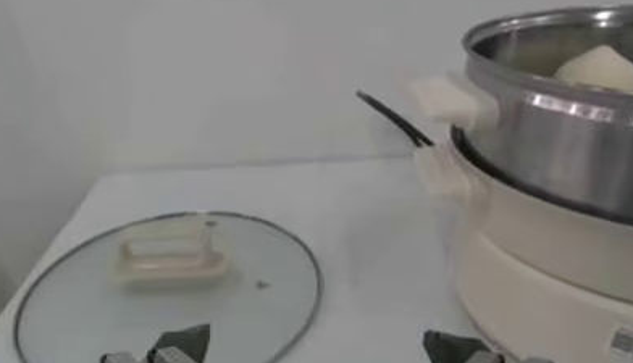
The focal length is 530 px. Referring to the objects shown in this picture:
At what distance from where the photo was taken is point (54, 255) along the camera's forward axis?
552mm

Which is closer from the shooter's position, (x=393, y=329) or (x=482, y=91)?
(x=482, y=91)

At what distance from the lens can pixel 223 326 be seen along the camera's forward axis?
1.445 feet

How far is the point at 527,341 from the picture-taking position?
1.253ft

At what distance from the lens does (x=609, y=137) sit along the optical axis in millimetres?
297

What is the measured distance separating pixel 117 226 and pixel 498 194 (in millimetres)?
428

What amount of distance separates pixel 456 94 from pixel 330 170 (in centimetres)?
35.1

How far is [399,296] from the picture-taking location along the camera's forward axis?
1.582ft

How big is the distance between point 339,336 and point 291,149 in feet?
1.125

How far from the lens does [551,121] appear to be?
318mm

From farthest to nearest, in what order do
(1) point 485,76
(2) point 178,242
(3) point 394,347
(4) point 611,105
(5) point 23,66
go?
(5) point 23,66
(2) point 178,242
(3) point 394,347
(1) point 485,76
(4) point 611,105

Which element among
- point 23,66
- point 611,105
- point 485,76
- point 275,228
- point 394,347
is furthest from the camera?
point 23,66

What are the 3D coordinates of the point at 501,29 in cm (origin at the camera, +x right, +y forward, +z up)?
(15.6, 46.6, 12.8)

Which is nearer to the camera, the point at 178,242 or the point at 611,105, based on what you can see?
the point at 611,105

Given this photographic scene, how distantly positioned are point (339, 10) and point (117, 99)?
305 mm

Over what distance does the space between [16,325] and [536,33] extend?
0.529m

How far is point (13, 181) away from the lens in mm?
728

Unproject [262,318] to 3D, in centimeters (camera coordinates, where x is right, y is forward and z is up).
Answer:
(-4.7, 44.9, -11.8)

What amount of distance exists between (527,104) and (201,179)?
1.536 feet

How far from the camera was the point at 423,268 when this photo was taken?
517 mm

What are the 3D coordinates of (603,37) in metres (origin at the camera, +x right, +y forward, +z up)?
(0.257, 0.494, 0.128)

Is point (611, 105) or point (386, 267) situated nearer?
point (611, 105)

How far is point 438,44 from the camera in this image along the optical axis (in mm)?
674
